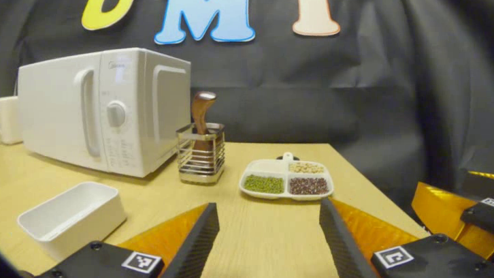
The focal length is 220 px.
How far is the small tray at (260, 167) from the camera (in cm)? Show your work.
True size ≈ 17.4 cm
Opposite edges: (242, 174), (331, 177)
Size in pixels = √((331 − 242)² + (177 − 174)²) = 89 px
Distance from the camera = focal length × true size / size in pixels = 220 × 17.4 / 89 = 43.0 cm
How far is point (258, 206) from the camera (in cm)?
31.3
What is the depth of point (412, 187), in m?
0.60
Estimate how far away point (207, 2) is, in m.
0.69
